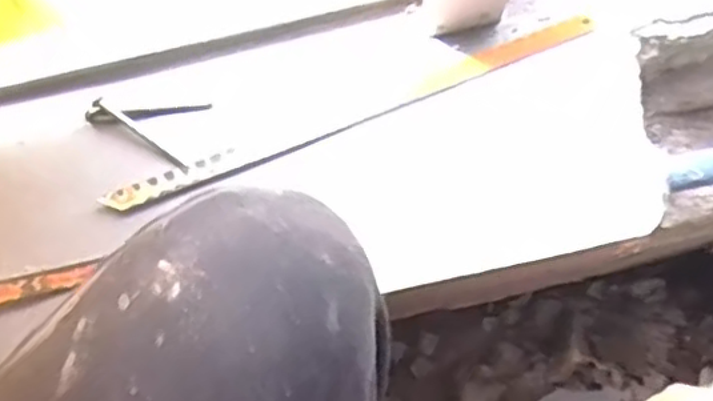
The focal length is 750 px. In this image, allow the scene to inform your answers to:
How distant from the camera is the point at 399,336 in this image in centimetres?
61.2

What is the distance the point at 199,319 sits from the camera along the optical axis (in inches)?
10.24

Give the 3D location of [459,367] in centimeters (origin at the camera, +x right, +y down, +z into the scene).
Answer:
(8.6, 14.0, 63.4)

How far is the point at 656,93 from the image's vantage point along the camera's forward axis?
0.463 m

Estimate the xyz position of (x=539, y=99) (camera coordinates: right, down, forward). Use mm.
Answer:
(102, -57, 421)

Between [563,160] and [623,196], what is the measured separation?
0.037 meters

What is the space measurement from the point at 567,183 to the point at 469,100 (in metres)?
0.070

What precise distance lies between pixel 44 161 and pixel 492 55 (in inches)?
10.02

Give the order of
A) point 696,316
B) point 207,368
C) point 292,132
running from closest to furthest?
point 207,368 → point 292,132 → point 696,316

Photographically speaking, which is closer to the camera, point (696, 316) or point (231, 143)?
point (231, 143)

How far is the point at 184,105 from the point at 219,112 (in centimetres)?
2.1

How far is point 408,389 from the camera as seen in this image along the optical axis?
62.6 cm

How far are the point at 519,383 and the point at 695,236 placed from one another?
0.183 meters

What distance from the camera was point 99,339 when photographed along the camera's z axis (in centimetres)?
26.6

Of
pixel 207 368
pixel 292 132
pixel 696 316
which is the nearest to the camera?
pixel 207 368

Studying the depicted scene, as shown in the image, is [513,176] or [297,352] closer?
[297,352]

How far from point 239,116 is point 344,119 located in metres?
0.058

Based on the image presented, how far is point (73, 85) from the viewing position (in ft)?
1.375

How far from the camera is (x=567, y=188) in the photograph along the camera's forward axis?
407 mm

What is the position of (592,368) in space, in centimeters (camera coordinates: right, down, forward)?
(19.5, 13.9, 62.5)

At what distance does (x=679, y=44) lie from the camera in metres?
0.437

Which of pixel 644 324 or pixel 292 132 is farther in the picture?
pixel 644 324

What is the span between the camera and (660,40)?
17.02 inches
